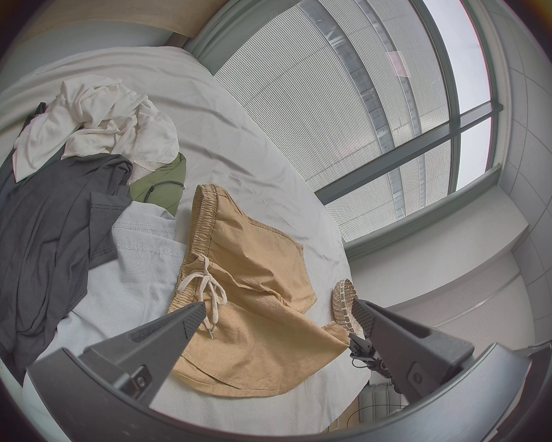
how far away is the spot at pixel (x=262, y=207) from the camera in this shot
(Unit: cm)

About 51.2 cm.

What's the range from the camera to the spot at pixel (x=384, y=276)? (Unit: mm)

That's 1668 mm.

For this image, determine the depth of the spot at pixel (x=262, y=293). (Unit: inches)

11.4 in or so.

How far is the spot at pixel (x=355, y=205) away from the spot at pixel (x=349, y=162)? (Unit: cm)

Best guess: 49.7 cm.

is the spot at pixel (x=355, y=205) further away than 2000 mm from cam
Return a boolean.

False

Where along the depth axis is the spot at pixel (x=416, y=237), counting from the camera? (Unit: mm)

1608 mm or so.

